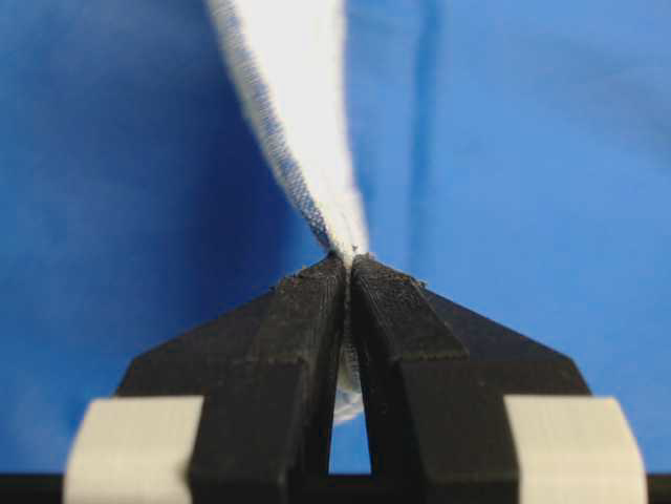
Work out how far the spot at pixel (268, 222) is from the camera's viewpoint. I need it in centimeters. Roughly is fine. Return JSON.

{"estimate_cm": 33}

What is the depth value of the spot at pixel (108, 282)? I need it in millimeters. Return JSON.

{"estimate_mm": 307}

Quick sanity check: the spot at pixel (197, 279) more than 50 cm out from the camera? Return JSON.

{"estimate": false}

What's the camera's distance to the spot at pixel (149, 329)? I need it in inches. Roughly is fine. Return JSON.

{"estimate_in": 12}

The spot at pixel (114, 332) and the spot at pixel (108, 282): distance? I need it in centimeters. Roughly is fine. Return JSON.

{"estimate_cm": 2}

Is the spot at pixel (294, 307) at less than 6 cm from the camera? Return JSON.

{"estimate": false}

